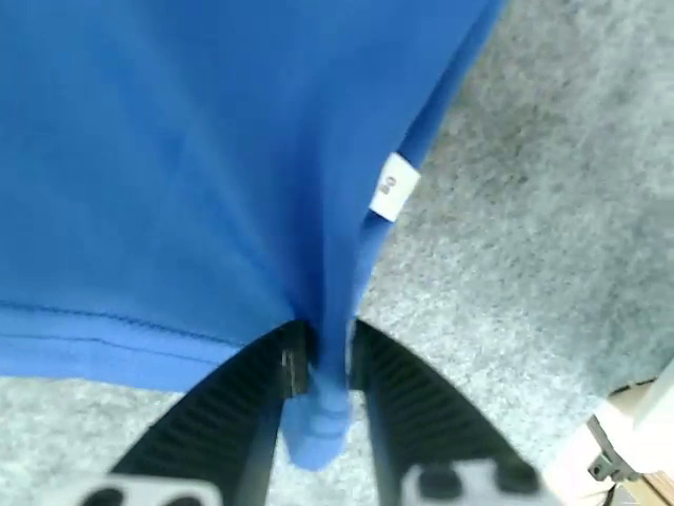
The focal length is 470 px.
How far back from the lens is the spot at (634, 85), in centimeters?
It's roughly 14.0 centimeters from the lens.

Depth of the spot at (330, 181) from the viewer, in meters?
The camera is 0.118 meters from the spot at (330, 181).

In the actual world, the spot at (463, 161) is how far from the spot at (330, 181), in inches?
Around 1.7 inches, point to point.

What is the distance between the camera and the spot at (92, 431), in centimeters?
Roughly 14.1 centimeters.

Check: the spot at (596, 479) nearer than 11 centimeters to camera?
No

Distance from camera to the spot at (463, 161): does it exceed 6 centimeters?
Yes

